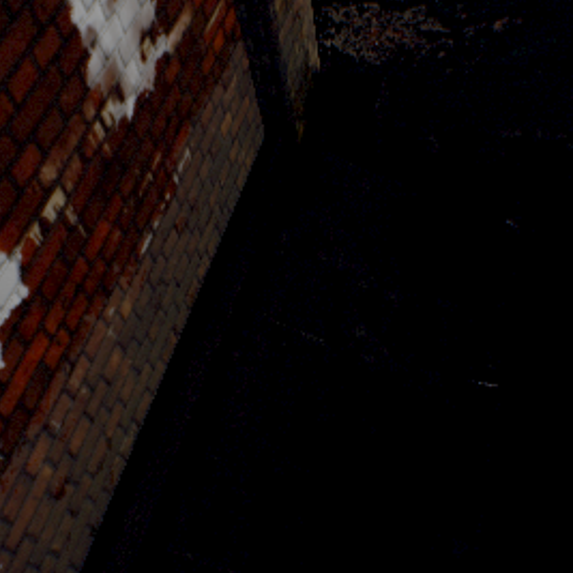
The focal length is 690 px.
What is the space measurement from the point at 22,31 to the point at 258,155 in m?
2.06

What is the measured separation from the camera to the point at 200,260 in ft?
11.0

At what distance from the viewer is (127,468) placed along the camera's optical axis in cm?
286

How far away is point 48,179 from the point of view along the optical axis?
7.06ft

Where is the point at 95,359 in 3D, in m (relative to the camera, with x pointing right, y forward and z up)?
(-0.73, 2.55, -0.28)

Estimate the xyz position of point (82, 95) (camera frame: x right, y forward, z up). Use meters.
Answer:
(-0.69, 2.28, 0.63)

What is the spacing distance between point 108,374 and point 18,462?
1.83 ft

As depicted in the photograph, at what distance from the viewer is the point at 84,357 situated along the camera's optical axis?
2.48 metres

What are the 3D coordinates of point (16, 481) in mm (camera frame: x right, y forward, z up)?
(-888, 2170, -640)

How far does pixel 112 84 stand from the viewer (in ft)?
8.01

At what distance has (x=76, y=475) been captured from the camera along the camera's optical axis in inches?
98.9

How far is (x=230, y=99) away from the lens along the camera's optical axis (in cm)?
348

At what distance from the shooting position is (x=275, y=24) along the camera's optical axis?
11.2 ft

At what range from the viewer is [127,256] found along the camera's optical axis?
2.68m
